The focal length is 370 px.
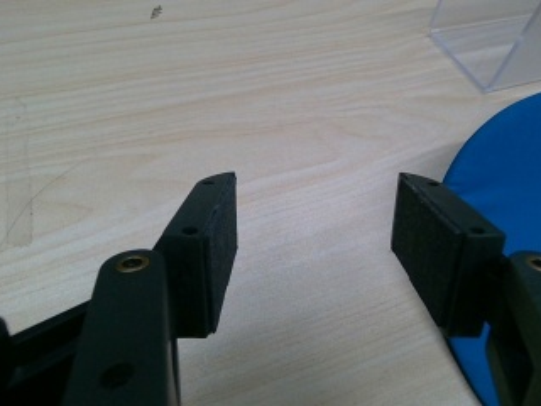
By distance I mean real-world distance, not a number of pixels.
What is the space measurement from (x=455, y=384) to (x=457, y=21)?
0.761 ft

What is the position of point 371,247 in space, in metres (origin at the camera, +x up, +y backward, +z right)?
(-0.019, -0.154, 0.043)

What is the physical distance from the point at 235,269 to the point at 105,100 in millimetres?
120

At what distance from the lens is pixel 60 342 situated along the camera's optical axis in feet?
0.23

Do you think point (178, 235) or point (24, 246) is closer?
point (178, 235)

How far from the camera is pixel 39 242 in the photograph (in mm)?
152

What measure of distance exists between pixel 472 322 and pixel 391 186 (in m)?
0.10

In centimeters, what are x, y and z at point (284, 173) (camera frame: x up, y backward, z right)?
(1.4, -17.5, 0.7)

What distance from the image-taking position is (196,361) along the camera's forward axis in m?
0.13

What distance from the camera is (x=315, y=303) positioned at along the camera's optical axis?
0.461ft

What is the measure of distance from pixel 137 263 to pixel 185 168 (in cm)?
10.5

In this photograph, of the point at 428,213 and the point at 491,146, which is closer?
the point at 428,213

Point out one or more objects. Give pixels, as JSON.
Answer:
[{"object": "clear rack", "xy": [528, 38]}]

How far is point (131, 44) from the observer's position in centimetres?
22.6

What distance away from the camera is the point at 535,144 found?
143 millimetres

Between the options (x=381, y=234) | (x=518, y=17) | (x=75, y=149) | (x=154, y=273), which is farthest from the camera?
(x=518, y=17)

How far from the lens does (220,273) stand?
8.8 centimetres

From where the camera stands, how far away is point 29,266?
147 mm
